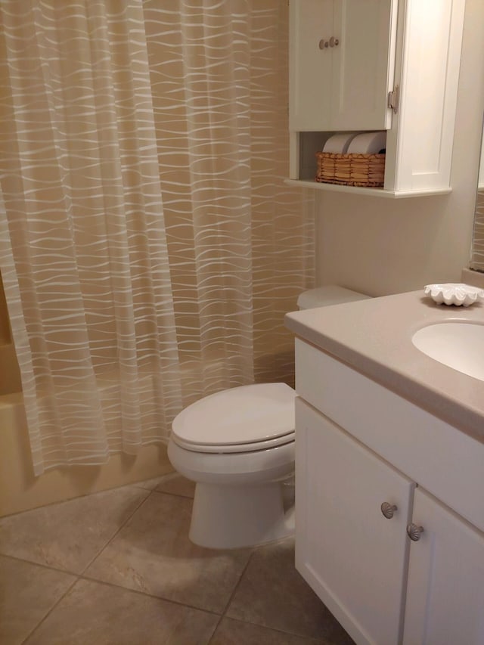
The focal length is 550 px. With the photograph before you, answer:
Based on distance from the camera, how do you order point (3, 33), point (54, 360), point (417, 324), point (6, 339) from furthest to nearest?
point (6, 339), point (54, 360), point (3, 33), point (417, 324)

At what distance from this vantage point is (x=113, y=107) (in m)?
1.75

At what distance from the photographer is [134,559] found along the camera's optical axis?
1.77m

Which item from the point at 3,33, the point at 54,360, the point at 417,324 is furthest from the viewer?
the point at 54,360

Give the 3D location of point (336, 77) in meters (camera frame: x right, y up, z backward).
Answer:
(0.27, 0.70, -1.56)

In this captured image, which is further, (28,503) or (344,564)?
(28,503)

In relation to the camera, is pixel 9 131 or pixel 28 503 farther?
pixel 28 503

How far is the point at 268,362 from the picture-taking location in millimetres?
2301

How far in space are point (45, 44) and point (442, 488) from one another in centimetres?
161

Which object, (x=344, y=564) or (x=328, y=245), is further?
(x=328, y=245)

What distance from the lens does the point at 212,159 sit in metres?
1.96

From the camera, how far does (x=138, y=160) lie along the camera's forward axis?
183 centimetres

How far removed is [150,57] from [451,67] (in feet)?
3.12

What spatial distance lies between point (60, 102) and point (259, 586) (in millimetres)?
1604

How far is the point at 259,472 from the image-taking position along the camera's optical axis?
1625 mm

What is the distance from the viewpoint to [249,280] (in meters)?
2.11

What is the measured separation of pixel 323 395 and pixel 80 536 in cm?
115

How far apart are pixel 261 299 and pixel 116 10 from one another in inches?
44.0

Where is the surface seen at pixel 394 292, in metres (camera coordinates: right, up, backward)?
(0.50, 0.10, -1.81)

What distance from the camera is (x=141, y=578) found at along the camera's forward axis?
1692 mm

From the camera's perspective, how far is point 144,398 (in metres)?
2.10

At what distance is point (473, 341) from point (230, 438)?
0.74m

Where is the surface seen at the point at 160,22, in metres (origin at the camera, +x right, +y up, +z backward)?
(-0.26, 0.97, -1.77)
